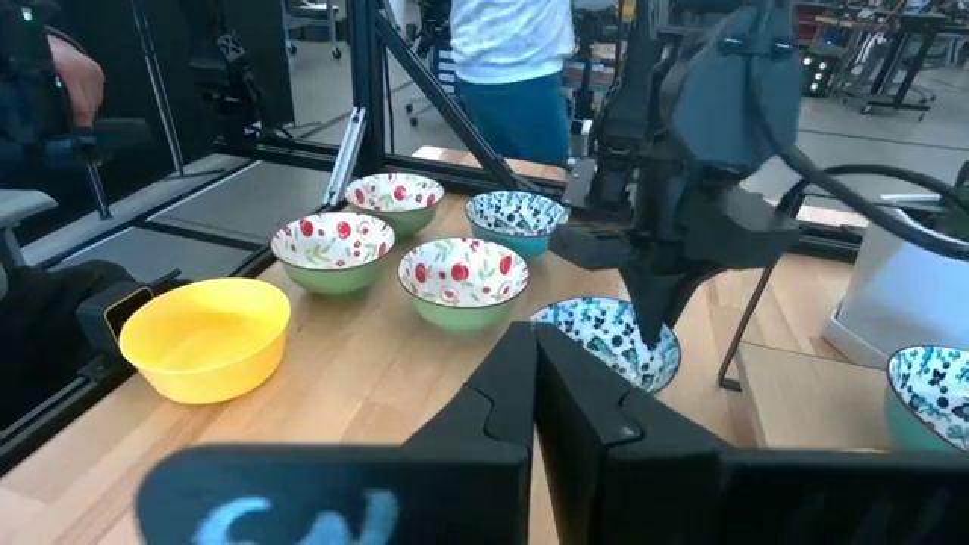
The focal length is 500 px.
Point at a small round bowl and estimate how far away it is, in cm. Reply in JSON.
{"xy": [462, 274], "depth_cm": 51.8}
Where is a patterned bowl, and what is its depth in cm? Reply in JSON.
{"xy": [594, 318], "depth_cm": 43.0}
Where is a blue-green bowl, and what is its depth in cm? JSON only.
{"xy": [512, 217], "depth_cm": 63.8}
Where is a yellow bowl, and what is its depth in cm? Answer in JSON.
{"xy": [203, 338], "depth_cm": 42.1}
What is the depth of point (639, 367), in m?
0.411
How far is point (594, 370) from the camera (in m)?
0.082
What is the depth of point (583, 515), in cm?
7.0
